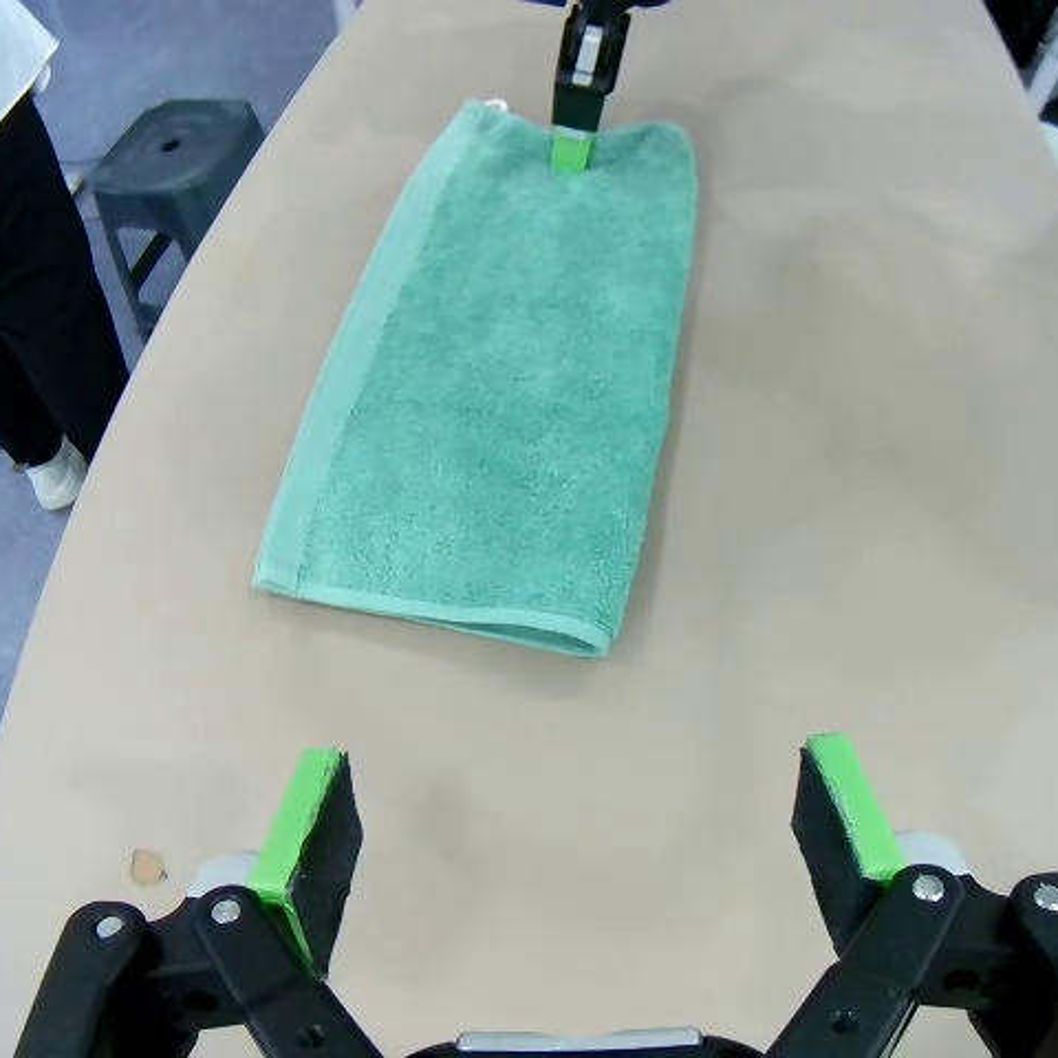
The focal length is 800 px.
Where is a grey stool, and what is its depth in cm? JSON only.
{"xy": [164, 181], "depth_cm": 110.1}
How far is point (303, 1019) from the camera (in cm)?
7.1
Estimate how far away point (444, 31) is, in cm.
54.4
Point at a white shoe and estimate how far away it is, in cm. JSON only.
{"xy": [56, 479], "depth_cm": 125.5}
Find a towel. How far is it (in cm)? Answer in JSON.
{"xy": [472, 468], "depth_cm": 37.9}
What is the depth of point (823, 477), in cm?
38.8
